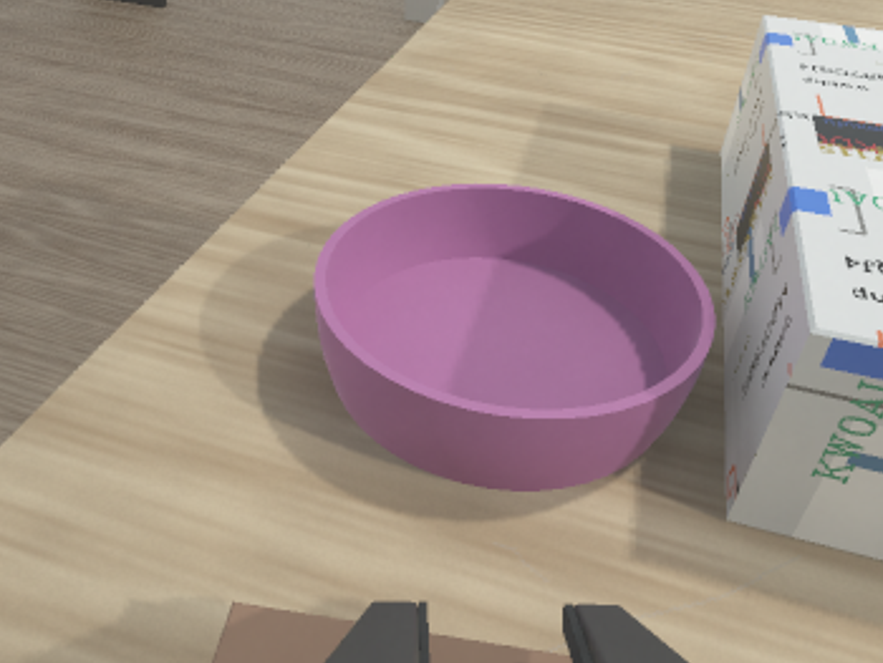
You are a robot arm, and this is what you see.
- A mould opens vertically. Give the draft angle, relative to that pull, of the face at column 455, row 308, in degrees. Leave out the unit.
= 90
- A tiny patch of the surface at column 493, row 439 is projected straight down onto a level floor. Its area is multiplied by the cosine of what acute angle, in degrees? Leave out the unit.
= 86
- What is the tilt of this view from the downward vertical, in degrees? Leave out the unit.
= 51
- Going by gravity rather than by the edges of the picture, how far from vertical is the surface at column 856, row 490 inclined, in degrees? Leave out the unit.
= 0
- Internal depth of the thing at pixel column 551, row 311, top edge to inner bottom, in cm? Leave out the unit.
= 2.2
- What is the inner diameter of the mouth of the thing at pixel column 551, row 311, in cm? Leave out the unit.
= 8.8
